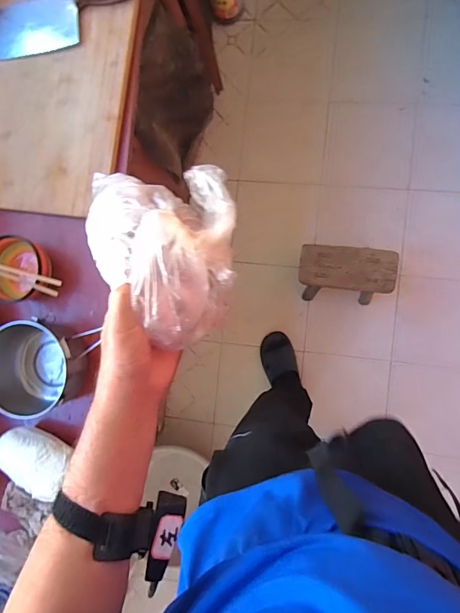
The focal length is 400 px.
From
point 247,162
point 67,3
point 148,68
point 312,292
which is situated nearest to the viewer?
point 67,3

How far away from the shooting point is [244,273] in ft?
4.628

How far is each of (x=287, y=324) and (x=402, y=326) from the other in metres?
0.397

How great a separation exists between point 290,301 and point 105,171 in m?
0.824

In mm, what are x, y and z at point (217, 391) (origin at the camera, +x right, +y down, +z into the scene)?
(-47, 309, 1455)

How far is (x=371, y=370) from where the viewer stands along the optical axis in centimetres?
140.8

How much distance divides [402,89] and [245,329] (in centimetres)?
106.6

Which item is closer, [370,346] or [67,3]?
[67,3]

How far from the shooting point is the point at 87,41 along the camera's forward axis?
2.506ft

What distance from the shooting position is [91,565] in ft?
1.083

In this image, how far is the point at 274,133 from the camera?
4.856ft

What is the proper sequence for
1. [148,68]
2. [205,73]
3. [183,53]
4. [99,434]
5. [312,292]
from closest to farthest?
[99,434], [148,68], [183,53], [205,73], [312,292]

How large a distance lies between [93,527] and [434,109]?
5.456ft

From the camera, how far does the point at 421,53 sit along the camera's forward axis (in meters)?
1.468

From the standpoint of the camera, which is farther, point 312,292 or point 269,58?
point 269,58

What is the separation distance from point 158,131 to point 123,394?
0.962m

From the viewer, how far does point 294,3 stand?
59.49 inches

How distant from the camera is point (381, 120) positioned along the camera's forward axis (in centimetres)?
140.1

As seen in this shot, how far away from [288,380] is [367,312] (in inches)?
14.45

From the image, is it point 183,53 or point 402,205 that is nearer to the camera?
point 183,53

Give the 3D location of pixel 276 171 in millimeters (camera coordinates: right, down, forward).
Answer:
(174, -503, 1473)

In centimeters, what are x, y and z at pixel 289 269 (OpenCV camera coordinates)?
(20.8, -12.9, 138.9)

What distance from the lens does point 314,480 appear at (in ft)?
1.632
